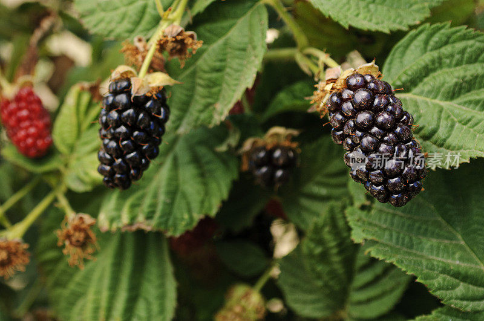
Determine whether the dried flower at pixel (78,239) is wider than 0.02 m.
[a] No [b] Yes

a

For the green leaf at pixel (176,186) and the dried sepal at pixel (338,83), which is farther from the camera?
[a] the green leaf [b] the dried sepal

a

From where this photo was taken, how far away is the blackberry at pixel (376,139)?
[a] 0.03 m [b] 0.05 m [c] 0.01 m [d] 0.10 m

d

